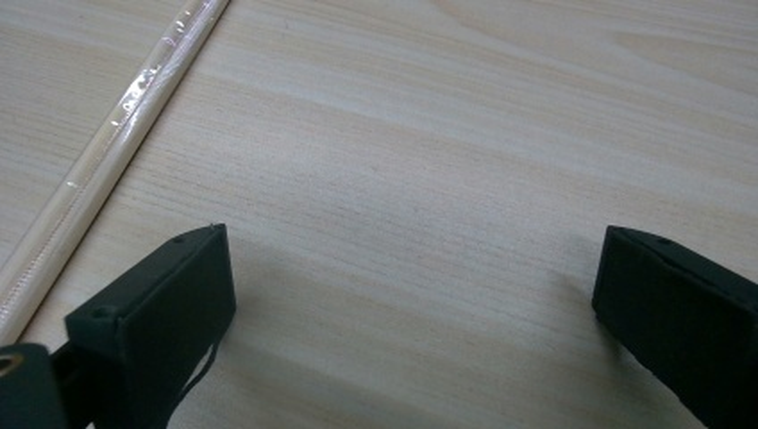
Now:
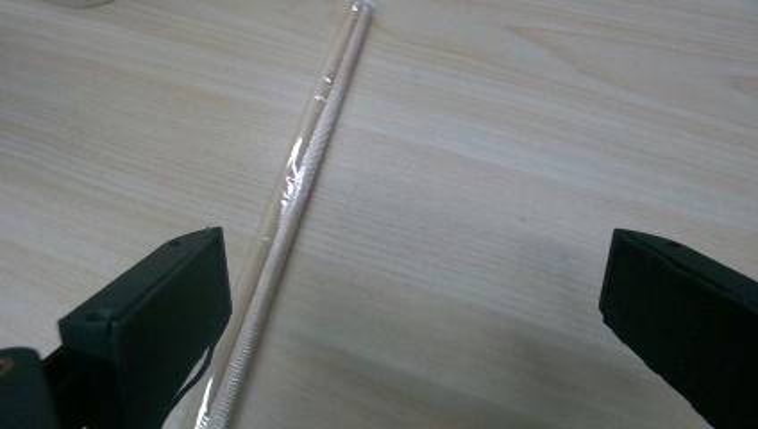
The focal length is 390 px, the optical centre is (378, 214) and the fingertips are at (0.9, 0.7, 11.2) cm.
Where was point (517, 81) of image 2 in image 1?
[393, 32]
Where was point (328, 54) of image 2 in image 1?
[185, 1]
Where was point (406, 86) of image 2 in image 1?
[273, 36]
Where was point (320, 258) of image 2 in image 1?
[142, 209]
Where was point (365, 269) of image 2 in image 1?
[190, 221]
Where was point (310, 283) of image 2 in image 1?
[124, 236]
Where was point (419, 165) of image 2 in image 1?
[271, 114]
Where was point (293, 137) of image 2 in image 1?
[131, 78]
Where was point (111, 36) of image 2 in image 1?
out of view
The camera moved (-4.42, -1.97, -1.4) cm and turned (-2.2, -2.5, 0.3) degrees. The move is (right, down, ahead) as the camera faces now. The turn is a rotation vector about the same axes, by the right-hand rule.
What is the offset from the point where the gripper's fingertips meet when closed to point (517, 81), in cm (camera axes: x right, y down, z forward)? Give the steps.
In image 1: (393, 32)
Lens distortion: small
Corrected for the turn = (393, 32) rotated by (2.2, 2.5, -0.3) degrees = (410, 13)
Shift in x = 410 - 517 = -107 px
Pixels from centre = 410 - 378 = 32 px
Depth = (focal length * move right - pixels from centre * move ahead) / shift = (390 * (-4.42) - 32 * (-1.4)) / (-107) = (-1723.8 - (-44.8)) / (-107) = -1679 / (-107) = 15.7 cm
Right of the camera = (x - centre x) * depth / focal length = (517 - 378) * 15.7 / 390 = 5.6 cm
Down from the camera = (y - centre y) * depth / focal length = (81 - 214) * 15.7 / 390 = -5.4 cm
Offset = (right, down, depth) - fingertips = (5.6, -5.4, 15.7) - (0.9, 0.7, 11.2) = (4.7, -6.1, 4.5) cm
If I closed now, would that point be between the fingertips? no
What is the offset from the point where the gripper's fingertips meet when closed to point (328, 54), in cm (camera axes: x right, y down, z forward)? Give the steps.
In image 1: (185, 1)
Lens distortion: small
Corrected for the turn = (185, 1) rotated by (2.2, 2.5, -0.3) degrees = (201, -13)
Shift in x = 201 - 328 = -127 px
Pixels from centre = 201 - 378 = -177 px
Depth = (focal length * move right - pixels from centre * move ahead) / shift = (390 * (-4.42) - (-177) * (-1.4)) / (-127) = (-1723.8 - 247.8) / (-127) = -1971.6 / (-127) = 15.5 cm
Right of the camera = (x - centre x) * depth / focal length = (328 - 378) * 15.5 / 390 = -2.0 cm
Down from the camera = (y - centre y) * depth / focal length = (54 - 214) * 15.5 / 390 = -6.4 cm
Offset = (right, down, depth) - fingertips = (-2.0, -6.4, 15.5) - (0.9, 0.7, 11.2) = (-2.9, -7.1, 4.3) cm
If I closed now, would that point be between the fingertips? no
